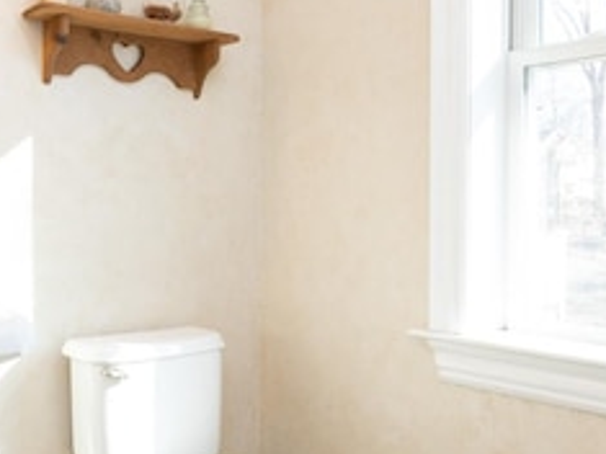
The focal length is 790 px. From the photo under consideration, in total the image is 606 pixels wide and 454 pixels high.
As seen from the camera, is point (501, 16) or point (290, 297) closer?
point (501, 16)

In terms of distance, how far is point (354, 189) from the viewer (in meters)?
2.21

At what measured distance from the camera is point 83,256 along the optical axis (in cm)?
205

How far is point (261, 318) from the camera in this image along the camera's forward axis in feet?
8.13

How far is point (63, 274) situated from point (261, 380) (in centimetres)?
78

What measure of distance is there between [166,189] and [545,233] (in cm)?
101

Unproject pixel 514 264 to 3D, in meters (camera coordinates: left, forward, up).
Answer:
(-0.49, 1.95, -0.10)

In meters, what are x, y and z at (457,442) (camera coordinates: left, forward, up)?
(-0.36, 1.93, -0.52)

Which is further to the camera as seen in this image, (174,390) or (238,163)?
(238,163)

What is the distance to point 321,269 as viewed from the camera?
230 cm

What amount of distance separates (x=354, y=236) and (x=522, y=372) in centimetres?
61

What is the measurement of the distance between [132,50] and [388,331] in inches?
40.8

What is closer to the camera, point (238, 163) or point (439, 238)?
point (439, 238)

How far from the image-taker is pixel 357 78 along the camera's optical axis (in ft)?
7.23

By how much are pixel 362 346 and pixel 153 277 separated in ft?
2.02

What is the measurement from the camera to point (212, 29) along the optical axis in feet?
7.36

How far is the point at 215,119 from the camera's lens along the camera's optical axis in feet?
7.74

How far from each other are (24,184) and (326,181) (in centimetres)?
85

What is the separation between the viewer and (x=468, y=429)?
1910 mm

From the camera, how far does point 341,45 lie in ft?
7.37

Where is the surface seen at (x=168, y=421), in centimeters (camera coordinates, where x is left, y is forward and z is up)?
(34, 193, -49)
